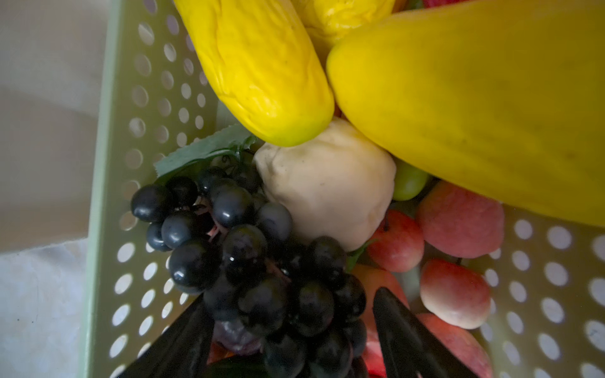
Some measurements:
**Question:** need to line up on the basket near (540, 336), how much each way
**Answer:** Right by 0.113 m, then down by 0.015 m

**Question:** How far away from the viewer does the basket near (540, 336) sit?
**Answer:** About 0.096 m

